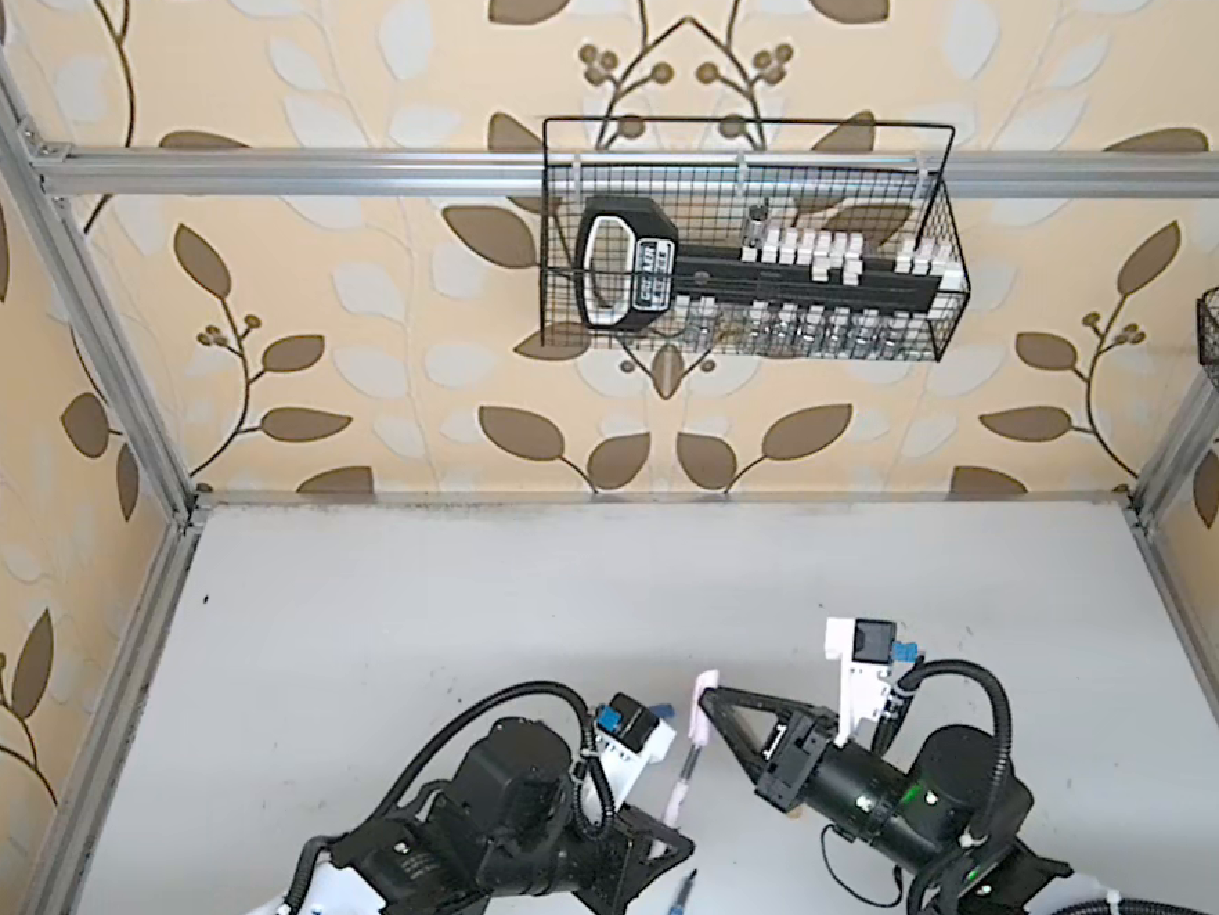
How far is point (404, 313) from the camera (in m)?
1.065
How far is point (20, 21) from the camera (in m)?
0.854
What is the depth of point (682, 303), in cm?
87.8
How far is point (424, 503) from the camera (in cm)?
123.2
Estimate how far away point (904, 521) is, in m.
1.215
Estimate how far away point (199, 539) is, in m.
1.204
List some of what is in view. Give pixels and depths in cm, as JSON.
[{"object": "black socket tool set", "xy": [631, 266], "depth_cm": 84.8}]
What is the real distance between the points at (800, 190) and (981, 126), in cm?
16.9
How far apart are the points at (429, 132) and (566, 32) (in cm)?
15.2
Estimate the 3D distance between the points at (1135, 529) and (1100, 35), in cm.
57.5
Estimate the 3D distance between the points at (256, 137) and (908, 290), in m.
0.599
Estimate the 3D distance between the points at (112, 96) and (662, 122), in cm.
48.7
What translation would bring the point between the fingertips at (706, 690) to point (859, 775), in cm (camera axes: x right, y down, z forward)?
9.8, 5.3, -6.5
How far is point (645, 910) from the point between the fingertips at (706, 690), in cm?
25.5
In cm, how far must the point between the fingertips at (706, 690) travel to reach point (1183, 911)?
33.5
